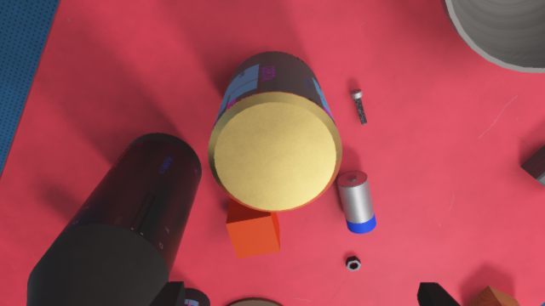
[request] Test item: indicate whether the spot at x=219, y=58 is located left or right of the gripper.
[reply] Left
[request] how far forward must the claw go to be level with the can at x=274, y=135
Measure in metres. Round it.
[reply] ~0.10 metres
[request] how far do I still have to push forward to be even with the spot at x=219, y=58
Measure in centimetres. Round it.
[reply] ~21 centimetres
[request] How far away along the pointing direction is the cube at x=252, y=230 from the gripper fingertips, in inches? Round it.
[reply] ~7 inches
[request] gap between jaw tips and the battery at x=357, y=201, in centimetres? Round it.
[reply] ~22 centimetres
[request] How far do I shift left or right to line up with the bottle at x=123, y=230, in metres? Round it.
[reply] Left 0.09 metres
